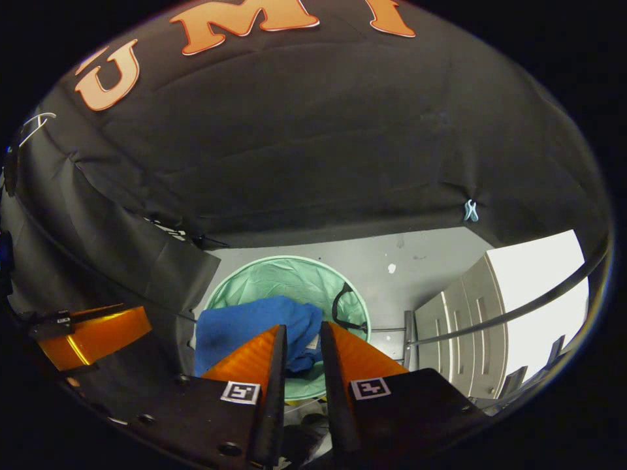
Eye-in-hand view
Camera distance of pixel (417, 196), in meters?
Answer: It's about 0.847 meters away.
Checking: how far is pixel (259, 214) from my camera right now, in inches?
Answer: Looks like 35.1 inches.
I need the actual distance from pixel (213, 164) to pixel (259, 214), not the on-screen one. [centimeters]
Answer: About 33.7 centimeters.
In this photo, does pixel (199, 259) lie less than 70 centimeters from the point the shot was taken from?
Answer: No
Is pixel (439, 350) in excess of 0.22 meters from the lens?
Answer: Yes
